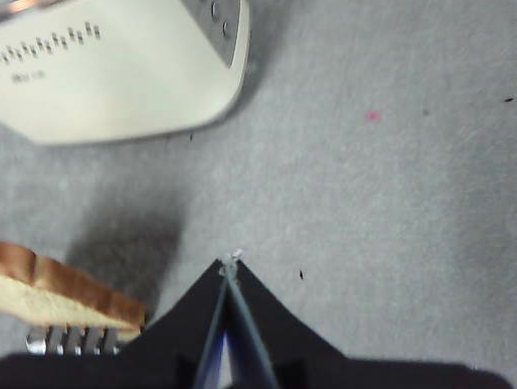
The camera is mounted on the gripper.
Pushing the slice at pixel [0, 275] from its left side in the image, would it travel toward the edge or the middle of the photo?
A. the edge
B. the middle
B

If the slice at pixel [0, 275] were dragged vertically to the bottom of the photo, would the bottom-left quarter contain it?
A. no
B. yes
B

